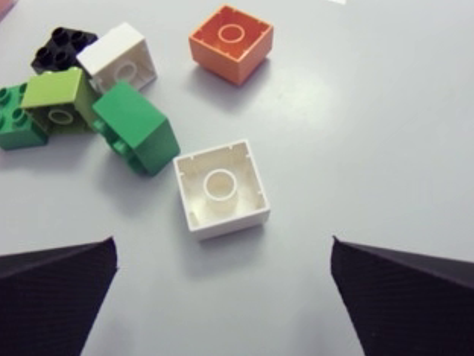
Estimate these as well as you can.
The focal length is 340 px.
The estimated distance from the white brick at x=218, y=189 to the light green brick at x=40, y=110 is 10.0 cm.
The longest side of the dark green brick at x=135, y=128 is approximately 4.3 cm.
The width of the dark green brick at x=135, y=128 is 2.6 cm.
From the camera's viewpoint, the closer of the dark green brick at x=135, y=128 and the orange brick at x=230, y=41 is the dark green brick.
